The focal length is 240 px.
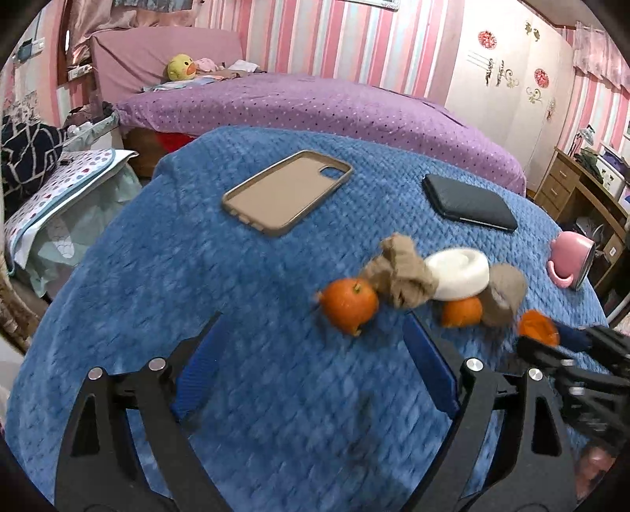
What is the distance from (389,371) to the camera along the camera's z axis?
13.0cm

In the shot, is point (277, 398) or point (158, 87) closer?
point (277, 398)

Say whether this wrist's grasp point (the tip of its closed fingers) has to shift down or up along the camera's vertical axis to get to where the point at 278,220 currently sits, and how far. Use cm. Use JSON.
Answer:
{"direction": "up", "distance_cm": 6.1}

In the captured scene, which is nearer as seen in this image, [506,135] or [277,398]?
[277,398]

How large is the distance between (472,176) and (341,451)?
0.429 meters

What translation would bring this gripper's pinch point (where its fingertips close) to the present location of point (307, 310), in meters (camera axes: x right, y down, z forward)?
(-0.004, 0.004, 0.023)

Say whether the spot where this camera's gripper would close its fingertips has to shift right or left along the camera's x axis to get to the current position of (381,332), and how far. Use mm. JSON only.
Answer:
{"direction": "right", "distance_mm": 44}

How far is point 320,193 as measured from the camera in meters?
0.242

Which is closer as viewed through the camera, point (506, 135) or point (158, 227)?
point (158, 227)

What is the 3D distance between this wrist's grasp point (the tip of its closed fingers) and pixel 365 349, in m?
0.042

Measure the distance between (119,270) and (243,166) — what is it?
0.178 metres

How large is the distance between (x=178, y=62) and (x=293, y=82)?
0.871 meters

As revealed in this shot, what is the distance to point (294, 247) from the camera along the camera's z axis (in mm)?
191

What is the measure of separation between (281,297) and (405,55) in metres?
2.914

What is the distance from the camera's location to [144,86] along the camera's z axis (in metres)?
1.002

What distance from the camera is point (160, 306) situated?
5.42 inches

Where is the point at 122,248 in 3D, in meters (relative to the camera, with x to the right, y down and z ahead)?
(-0.165, -0.002, 0.161)

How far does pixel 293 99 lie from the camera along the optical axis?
811mm

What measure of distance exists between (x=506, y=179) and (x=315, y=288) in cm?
108.0

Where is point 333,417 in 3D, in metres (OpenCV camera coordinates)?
(0.010, 0.088, 0.107)

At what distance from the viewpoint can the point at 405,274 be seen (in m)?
0.139

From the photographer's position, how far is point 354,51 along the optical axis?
6.383 feet

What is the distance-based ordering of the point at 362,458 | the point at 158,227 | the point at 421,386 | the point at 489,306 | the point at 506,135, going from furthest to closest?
the point at 506,135
the point at 158,227
the point at 489,306
the point at 421,386
the point at 362,458

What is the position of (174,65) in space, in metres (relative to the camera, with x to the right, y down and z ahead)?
(-0.960, -1.267, 1.092)

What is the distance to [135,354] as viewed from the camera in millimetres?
110

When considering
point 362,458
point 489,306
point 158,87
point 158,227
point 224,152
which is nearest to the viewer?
point 362,458

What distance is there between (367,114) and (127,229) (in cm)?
87.0
